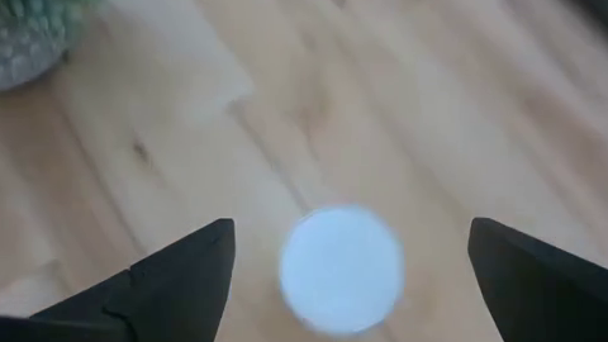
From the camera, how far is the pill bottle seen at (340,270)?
Approx. 14.3 centimeters.
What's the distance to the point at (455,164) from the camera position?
Approx. 23.2 centimeters.
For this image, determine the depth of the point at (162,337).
Approx. 6.9 centimeters.
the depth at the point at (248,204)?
Approx. 21.5 centimeters.
